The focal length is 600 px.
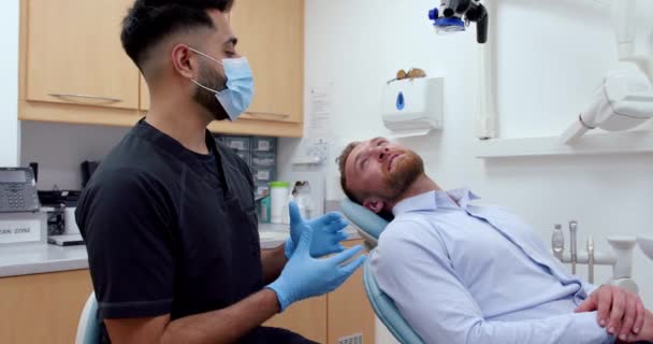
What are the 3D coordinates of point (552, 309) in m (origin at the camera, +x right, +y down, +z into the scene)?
(0.50, 0.31, 1.33)

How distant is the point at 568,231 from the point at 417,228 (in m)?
0.84

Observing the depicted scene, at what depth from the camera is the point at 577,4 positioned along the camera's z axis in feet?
6.51

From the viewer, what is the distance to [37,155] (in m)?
2.46

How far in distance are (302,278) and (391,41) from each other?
1.61 m

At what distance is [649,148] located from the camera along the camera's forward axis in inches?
68.4

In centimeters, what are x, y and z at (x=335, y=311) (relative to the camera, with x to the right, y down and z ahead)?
(4, 59, 253)

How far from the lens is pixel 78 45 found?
2.24 m

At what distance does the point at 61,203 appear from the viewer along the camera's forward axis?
2.34m

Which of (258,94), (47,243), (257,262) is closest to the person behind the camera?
(257,262)

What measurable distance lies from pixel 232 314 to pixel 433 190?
722 millimetres

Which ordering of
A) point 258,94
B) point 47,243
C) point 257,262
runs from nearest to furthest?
point 257,262 < point 47,243 < point 258,94

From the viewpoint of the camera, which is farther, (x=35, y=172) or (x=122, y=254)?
(x=35, y=172)

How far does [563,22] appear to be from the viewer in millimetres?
2018

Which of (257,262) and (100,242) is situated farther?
(257,262)

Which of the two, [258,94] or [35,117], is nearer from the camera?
[35,117]

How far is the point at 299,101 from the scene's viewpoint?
298 cm

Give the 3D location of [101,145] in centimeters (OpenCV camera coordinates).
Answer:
(-99, -12, 263)

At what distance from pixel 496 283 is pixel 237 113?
704 mm

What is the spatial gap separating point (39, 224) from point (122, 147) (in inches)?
44.0

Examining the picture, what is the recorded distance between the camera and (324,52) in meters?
2.91

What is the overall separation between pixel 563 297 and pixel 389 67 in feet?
4.83

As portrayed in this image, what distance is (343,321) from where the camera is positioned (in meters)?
2.56
